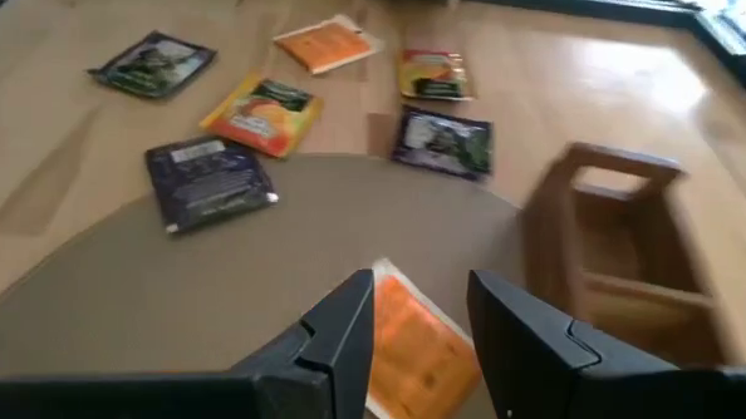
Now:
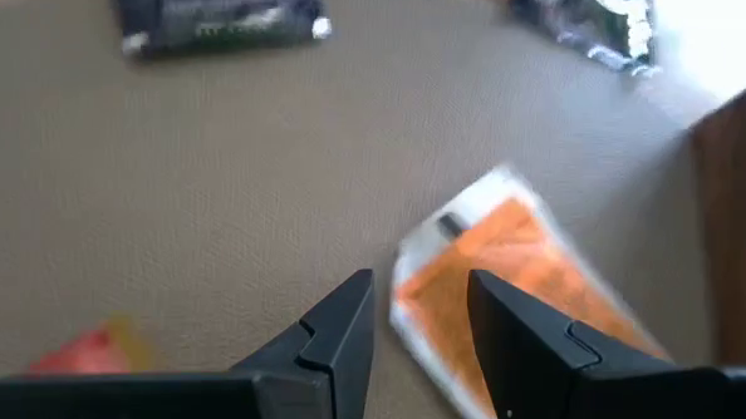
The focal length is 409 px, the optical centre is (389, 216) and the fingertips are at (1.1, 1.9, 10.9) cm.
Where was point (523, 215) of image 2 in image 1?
[397, 290]
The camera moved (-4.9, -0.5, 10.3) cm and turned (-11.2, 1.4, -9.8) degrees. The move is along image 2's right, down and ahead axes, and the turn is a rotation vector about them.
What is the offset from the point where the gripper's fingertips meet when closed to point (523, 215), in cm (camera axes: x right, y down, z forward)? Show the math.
In image 1: (397, 290)
Lens distortion: small
Corrected for the turn = (397, 290) rotated by (11.2, -1.4, 9.8) degrees = (381, 209)
Parallax in x = 381 - 523 = -142 px
Pixels from centre = 381 - 389 = -8 px
Depth = (focal length · move right - pixels from centre · move ahead) / parallax = (409 · (-4.9) - (-8) · 10.3) / (-142) = (-2004.1 - (-82.4)) / (-142) = -1921.7 / (-142) = 13.5 cm
Right of the camera = (x - centre x) · depth / focal length = (523 - 389) · 13.5 / 409 = 4.4 cm
Down from the camera = (y - centre y) · depth / focal length = (215 - 216) · 13.5 / 409 = 0.0 cm
Offset = (right, down, depth) - fingertips = (4.4, 0.0, 13.5) - (1.1, 1.9, 10.9) = (3.3, -1.9, 2.6) cm
Would closing now pinch that exact spot? no
